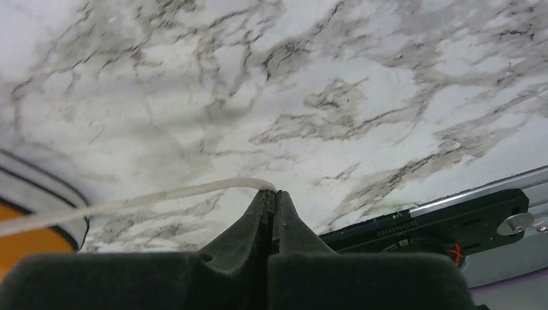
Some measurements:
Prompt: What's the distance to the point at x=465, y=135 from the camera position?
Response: 201 millimeters.

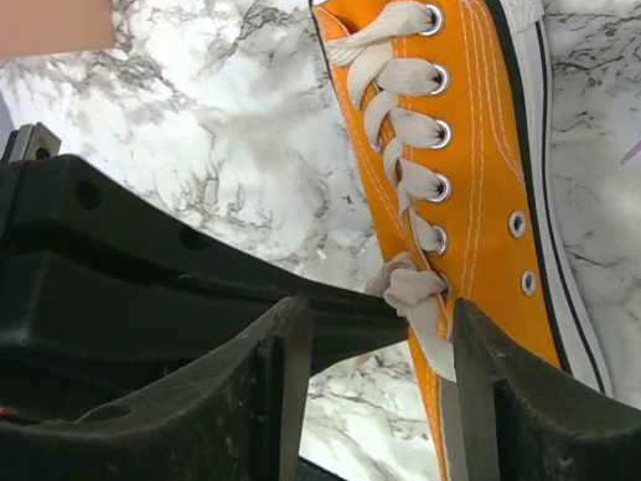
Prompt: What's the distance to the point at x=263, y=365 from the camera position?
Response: 102 millimeters.

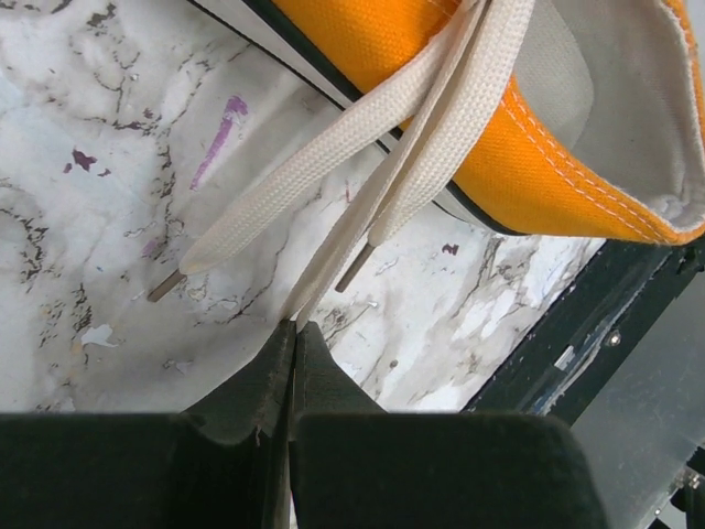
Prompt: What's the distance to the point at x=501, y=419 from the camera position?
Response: 35 millimeters.

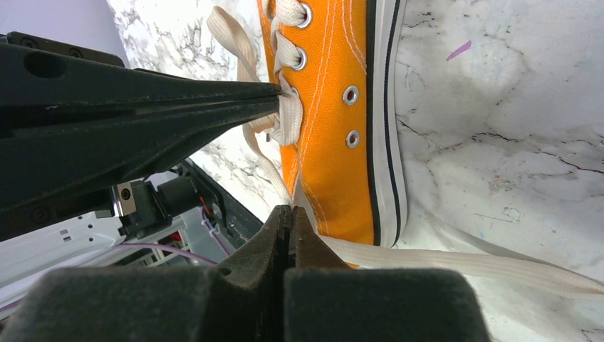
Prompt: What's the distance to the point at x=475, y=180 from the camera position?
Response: 148 millimeters.

